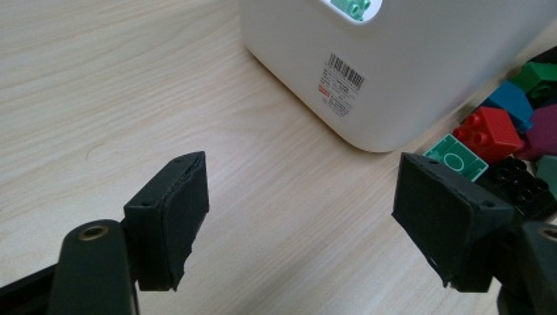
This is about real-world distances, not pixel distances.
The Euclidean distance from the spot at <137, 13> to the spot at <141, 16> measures 0.6 cm.
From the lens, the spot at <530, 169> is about 21.1 cm away.
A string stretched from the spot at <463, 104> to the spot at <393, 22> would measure 16.0 cm.
